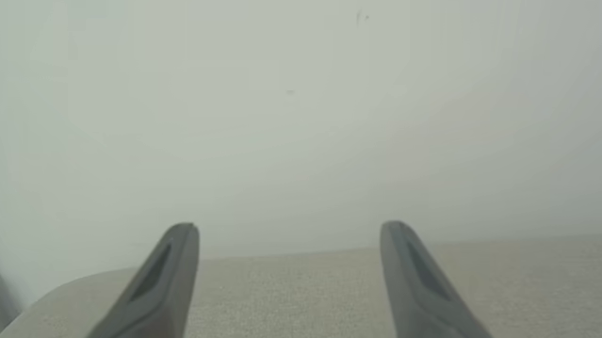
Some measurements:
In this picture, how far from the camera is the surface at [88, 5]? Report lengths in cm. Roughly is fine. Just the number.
65
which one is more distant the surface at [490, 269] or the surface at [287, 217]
surface at [287, 217]
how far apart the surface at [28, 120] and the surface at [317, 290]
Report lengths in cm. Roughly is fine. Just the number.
55
